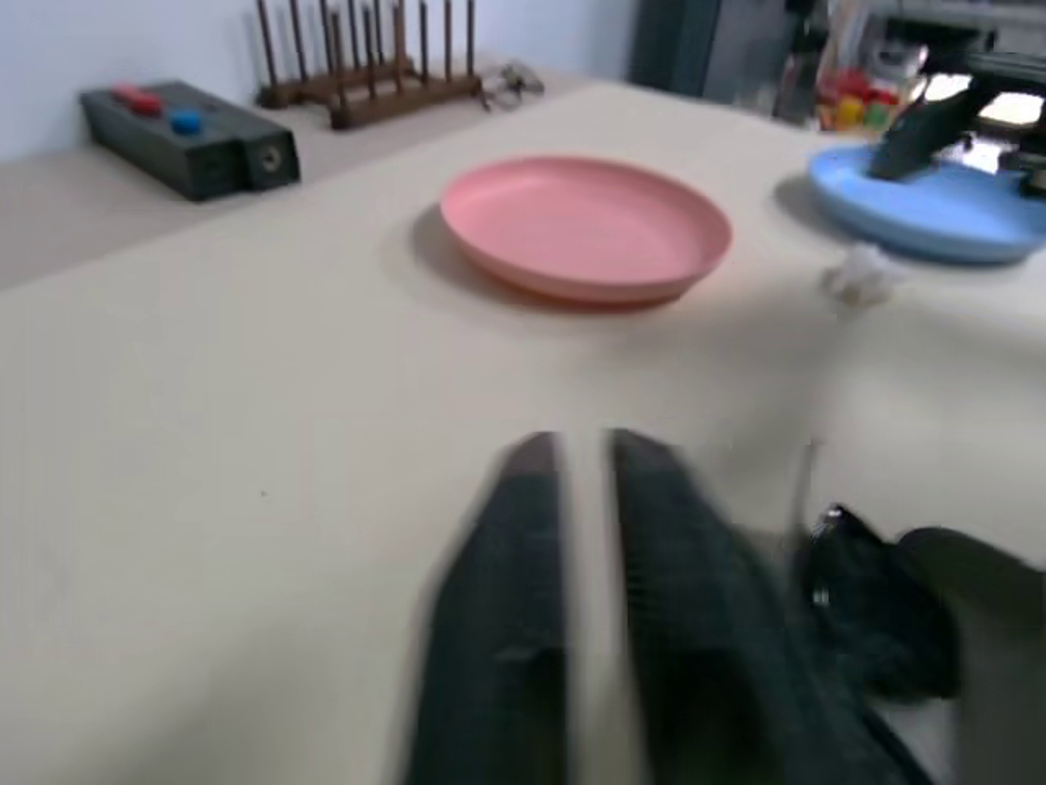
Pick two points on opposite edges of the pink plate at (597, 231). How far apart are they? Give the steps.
Real size ≈ 17.9 cm
Opposite edges: (442, 212), (727, 247)
Size in the image = √((727 - 442)² + (247 - 212)²) = 287 px
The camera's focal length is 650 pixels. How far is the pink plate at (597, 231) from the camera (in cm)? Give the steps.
Distance from the camera = focal length · real size / size in the image = 650 · 17.9 / 287 = 40.5 cm
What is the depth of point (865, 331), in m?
0.370
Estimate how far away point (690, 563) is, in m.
0.065
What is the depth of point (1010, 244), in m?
0.435
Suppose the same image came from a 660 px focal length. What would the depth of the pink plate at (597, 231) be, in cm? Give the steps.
Distance from the camera = focal length · real size / size in the image = 660 · 17.9 / 287 = 41.2 cm
